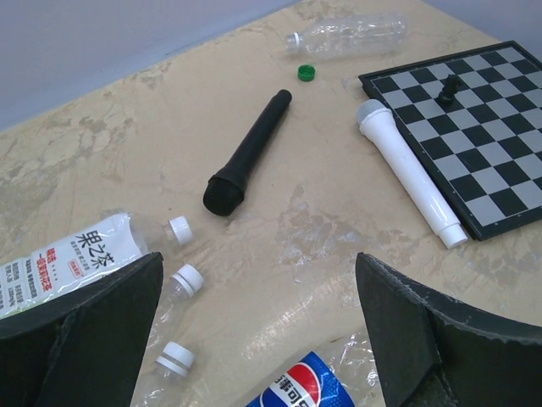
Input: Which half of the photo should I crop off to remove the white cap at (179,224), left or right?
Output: left
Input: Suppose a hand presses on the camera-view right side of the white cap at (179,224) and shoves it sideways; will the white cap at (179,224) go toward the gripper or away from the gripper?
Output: away from the gripper
